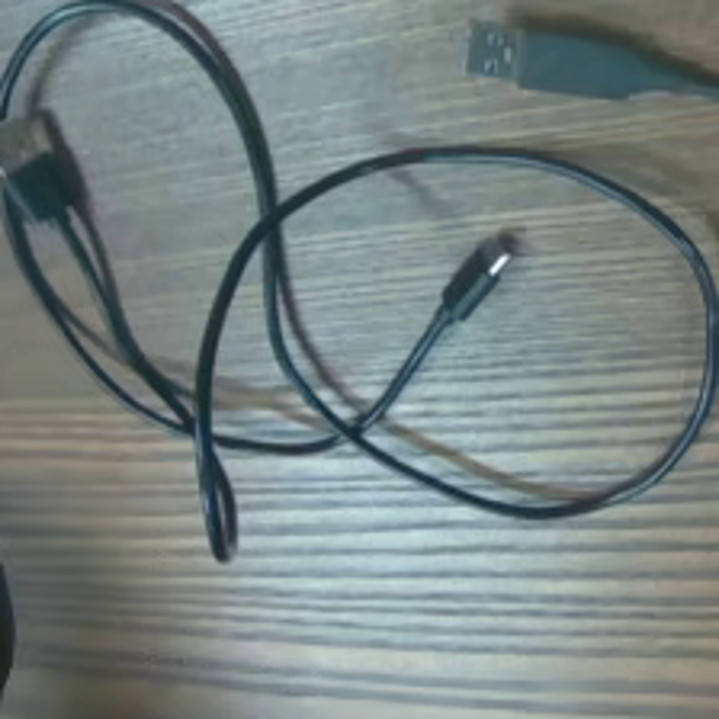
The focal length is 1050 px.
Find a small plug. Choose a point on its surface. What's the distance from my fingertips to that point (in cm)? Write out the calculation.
Where the fingertips would meet: pixel (513, 598), depth: about 9.5 cm
Small plug: pixel (473, 284), depth: about 26.3 cm
Ahead = object depth - fingertip depth = 26.3 - 9.5 = 16.8 cm
Right of the fingertips: about -1.1 cm
Down from the fingertips: about -1.8 cm
Total distance = sqrt(ahead^2 + right^2 + down^2) = sqrt(16.8^2 + (-1.1)^2 + (-1.8)^2) = 16.9 cm
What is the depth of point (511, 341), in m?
0.272
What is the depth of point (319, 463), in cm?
30.5
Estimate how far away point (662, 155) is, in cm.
24.2
